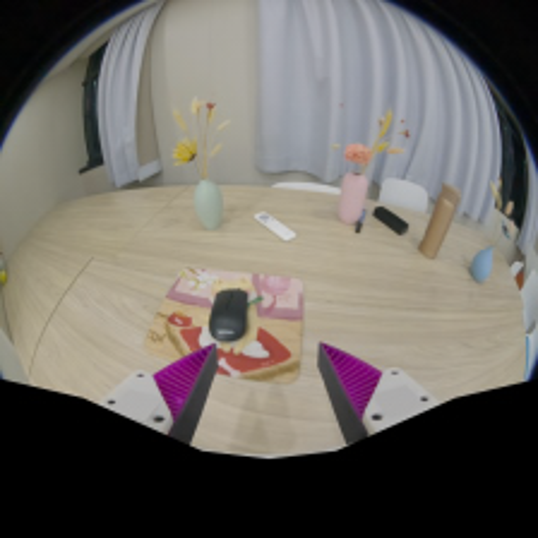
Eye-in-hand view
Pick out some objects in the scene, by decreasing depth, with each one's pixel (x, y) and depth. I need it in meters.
white chair: [395, 190], 0.947 m
black case: [390, 219], 0.552 m
white remote control: [272, 224], 0.538 m
pink vase: [354, 186], 0.479 m
green vase: [207, 198], 0.461 m
yellow flower: [183, 152], 0.387 m
black computer mouse: [229, 308], 0.316 m
colorful mouse pad: [270, 351], 0.297 m

